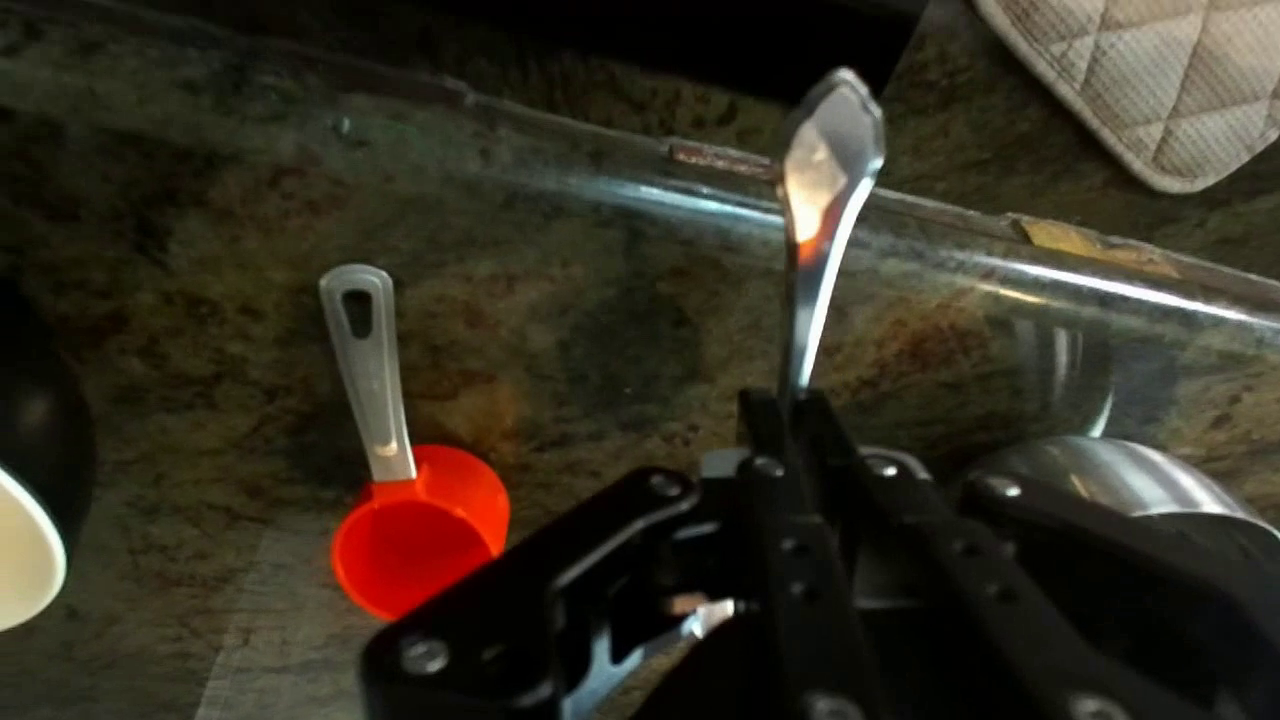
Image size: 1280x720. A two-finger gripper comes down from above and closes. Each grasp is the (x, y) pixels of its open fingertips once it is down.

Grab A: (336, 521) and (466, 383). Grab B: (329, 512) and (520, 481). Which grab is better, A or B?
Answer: B

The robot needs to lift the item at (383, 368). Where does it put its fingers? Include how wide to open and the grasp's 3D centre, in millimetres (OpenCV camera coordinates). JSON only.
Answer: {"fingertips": [[287, 495], [512, 418]], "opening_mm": 87, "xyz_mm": [-84, 32, 245]}

